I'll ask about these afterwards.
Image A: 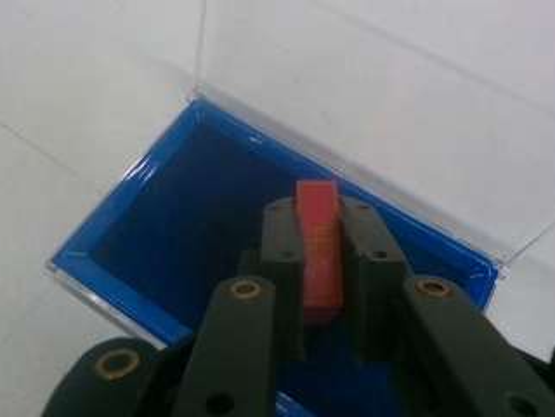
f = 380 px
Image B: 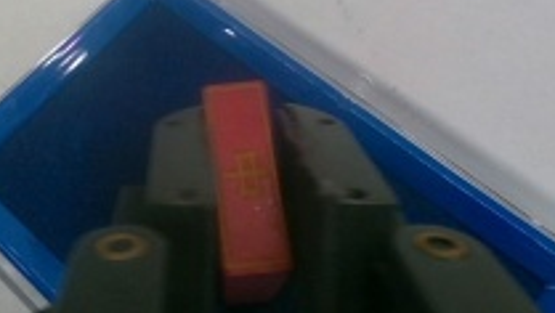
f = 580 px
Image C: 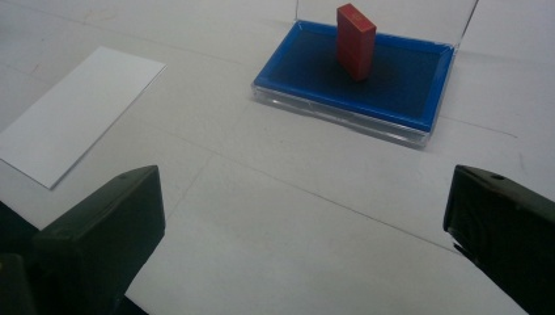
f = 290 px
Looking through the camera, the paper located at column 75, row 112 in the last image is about 11 in away.
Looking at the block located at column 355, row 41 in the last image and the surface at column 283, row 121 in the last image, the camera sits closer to the block located at column 355, row 41 in the last image.
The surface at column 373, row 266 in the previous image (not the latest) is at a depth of 3 in.
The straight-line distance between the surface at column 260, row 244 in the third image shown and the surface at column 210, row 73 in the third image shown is 7 in.
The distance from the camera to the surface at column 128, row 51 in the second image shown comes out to 6 in.
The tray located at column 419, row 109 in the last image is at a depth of 8 in.
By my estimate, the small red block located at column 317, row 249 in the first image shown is 4 in from the camera.
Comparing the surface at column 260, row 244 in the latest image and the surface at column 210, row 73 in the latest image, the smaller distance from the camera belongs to the surface at column 260, row 244 in the latest image.
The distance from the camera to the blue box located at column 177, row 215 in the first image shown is 5 in.
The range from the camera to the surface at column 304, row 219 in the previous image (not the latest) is 3 in.
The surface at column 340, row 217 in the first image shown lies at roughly 4 in from the camera.
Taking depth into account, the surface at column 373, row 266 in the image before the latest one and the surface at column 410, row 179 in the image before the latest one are 3 in apart.
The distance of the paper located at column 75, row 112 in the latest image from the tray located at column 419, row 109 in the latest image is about 12 in.
